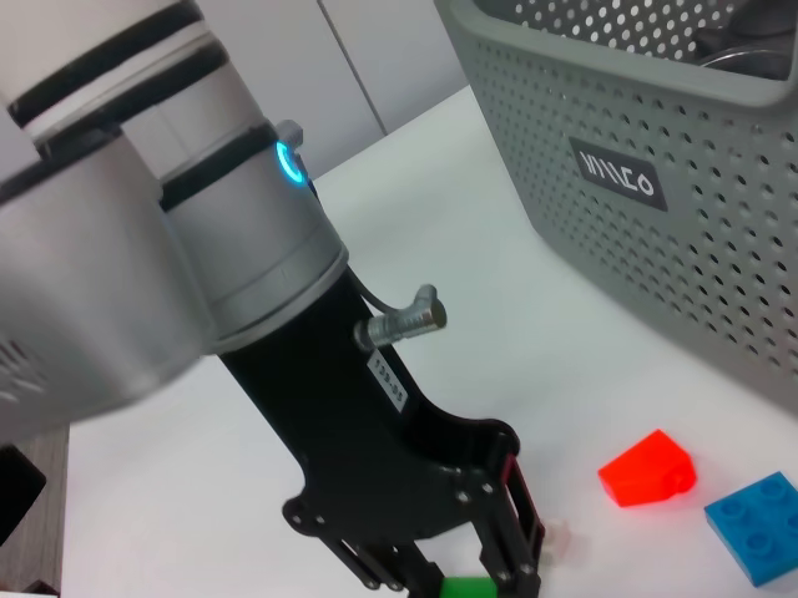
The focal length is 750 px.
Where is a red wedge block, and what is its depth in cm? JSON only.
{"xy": [647, 467], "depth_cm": 29.4}
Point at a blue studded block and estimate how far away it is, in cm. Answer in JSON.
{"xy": [754, 525], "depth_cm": 26.5}
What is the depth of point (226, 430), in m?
0.454
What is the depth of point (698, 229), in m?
0.264
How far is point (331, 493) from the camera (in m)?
0.246
